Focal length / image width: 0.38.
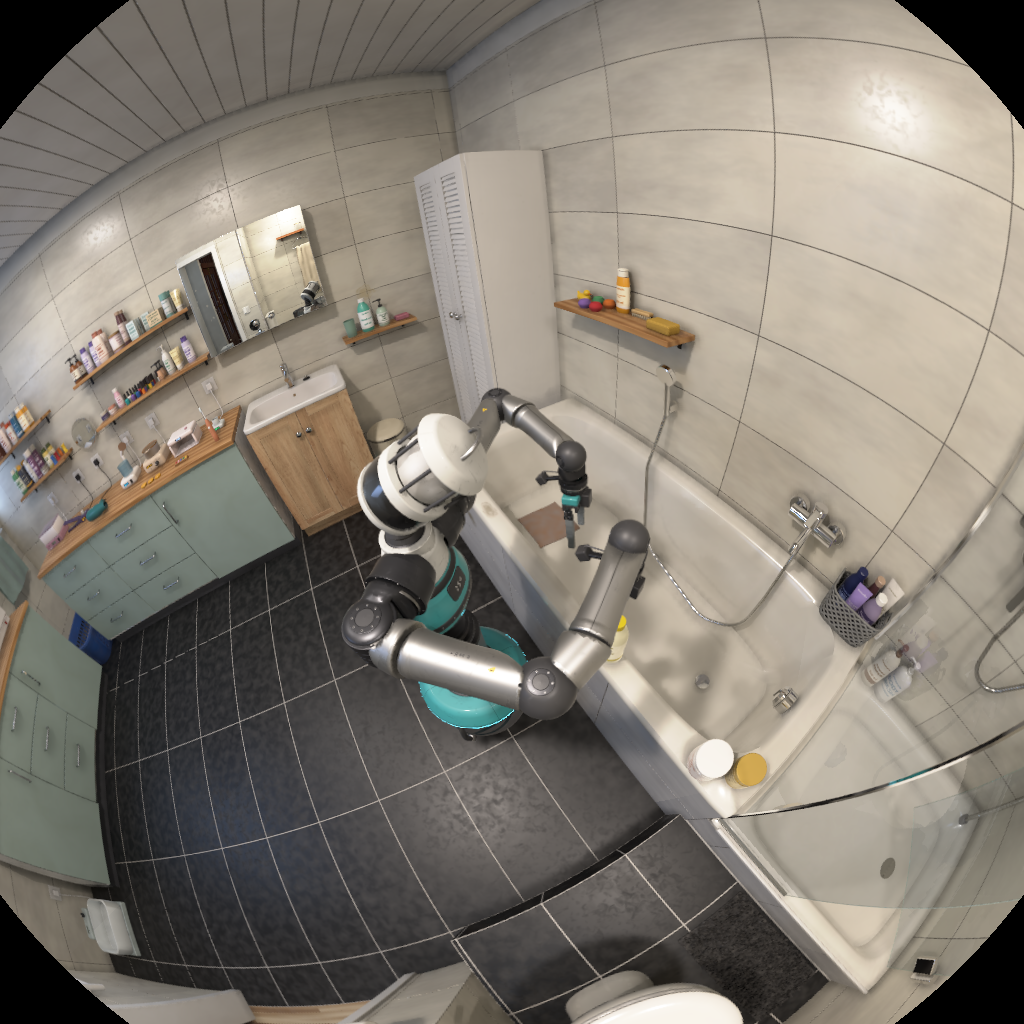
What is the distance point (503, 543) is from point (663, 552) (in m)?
0.761

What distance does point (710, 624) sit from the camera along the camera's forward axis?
1.353 metres

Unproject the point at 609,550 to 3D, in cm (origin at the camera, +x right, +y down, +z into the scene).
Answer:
(15.1, 6.0, 58.1)

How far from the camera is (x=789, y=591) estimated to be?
3.380 ft

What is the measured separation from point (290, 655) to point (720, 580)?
1.995m

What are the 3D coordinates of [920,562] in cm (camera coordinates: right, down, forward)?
(110.0, 13.6, 60.9)

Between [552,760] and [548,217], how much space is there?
2212 millimetres

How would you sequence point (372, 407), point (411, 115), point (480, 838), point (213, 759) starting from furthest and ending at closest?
point (372, 407) → point (411, 115) → point (213, 759) → point (480, 838)

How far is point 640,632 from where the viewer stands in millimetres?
1383

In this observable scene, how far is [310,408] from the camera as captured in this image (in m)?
1.736

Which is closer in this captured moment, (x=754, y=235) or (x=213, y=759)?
(x=754, y=235)

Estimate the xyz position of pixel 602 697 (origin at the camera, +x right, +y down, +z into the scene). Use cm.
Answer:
(27.7, 56.9, 106.6)

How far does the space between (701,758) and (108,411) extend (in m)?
3.079

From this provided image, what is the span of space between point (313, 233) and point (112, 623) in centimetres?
278.1

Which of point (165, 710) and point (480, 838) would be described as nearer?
point (480, 838)

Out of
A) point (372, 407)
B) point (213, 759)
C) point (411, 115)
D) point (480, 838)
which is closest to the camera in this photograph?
point (480, 838)

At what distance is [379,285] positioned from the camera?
1890mm

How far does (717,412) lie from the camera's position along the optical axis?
3.744ft

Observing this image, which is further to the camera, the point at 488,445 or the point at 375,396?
the point at 375,396

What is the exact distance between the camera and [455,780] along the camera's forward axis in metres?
1.196

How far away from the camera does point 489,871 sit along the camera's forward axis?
93.0cm

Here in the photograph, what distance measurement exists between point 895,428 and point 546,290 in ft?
4.892

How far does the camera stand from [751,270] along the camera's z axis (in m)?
0.767
